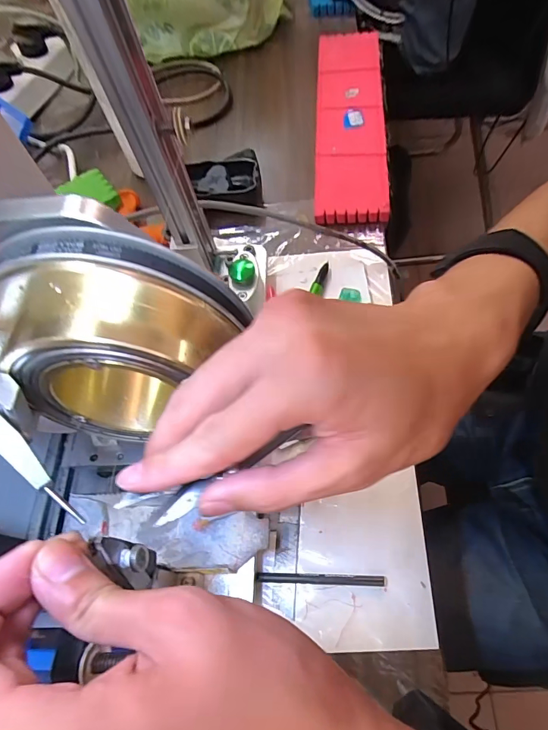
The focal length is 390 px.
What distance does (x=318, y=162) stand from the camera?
1.671 feet

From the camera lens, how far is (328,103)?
577 mm

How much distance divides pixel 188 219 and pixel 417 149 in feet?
4.797

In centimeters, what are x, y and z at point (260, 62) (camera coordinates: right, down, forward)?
(-0.6, -40.7, 68.2)

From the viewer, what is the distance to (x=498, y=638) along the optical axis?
30.4 cm

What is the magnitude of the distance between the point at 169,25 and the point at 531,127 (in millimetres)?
845

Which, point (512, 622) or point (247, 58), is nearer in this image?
point (512, 622)

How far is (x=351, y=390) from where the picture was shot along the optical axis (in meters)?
0.124

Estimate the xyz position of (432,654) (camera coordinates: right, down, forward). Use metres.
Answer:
(0.109, 0.198, 0.219)

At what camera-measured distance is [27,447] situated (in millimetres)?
165

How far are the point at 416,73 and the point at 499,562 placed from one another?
3.353 feet

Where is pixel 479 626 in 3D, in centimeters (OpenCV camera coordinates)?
(20.2, 25.5, 31.4)

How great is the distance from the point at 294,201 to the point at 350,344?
0.410 meters

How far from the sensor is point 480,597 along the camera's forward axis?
1.055 feet

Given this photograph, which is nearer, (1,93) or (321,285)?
(321,285)

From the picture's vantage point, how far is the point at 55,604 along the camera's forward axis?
12.3 centimetres

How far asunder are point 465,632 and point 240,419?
0.363 metres

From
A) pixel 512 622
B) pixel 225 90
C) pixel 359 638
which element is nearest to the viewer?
pixel 359 638

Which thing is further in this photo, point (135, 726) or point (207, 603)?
point (207, 603)

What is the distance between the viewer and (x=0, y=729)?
0.270 feet

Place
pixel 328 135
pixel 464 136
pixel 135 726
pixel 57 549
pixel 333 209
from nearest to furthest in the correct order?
pixel 135 726 < pixel 57 549 < pixel 333 209 < pixel 328 135 < pixel 464 136

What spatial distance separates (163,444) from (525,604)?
14.53 inches

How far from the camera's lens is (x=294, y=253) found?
45.8 cm
